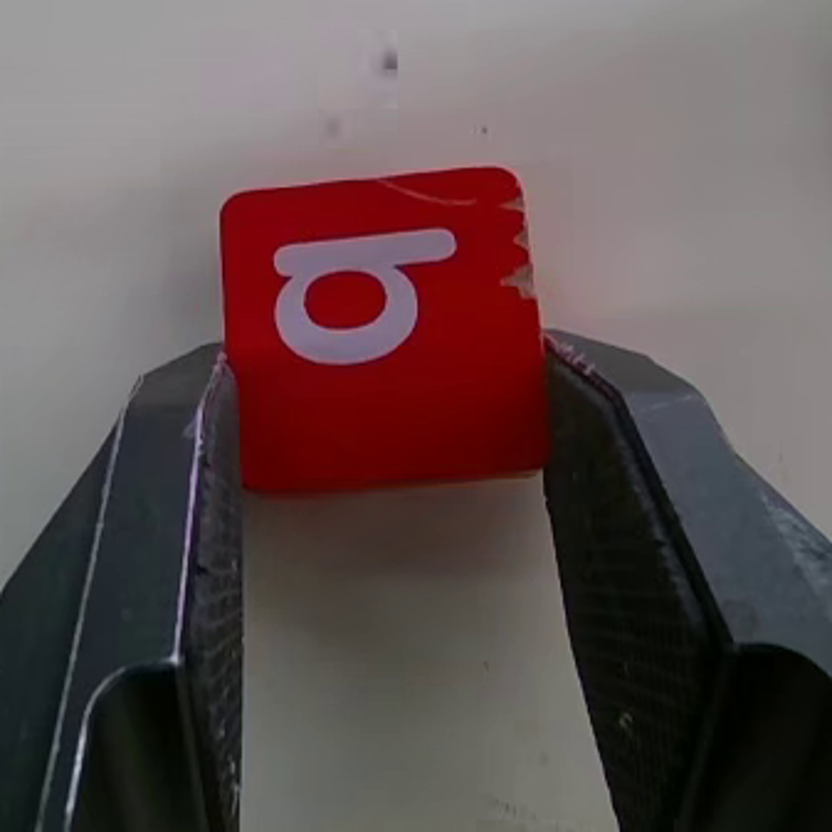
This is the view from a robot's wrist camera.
[INFO] the red letter block at pixel (x=381, y=307) distance from viewpoint: 0.10m.
[INFO] the red letter block at pixel (x=381, y=307) width: 0.03m.
